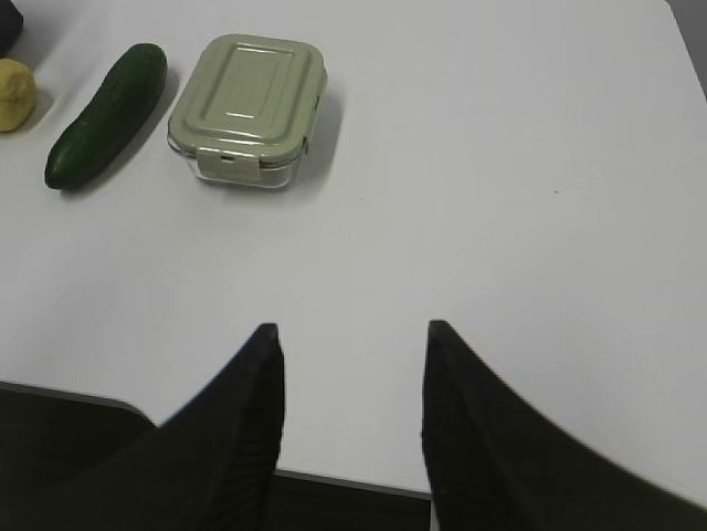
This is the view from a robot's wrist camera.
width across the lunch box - 11 cm
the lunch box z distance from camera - 42 cm
